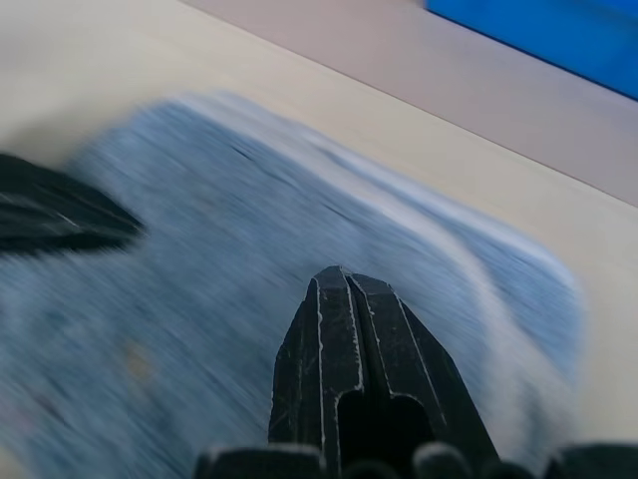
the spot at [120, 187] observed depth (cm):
12
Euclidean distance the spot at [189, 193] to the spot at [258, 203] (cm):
2
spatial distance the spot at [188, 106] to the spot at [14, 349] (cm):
10
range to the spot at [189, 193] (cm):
12
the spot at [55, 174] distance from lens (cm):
12
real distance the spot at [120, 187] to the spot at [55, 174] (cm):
2
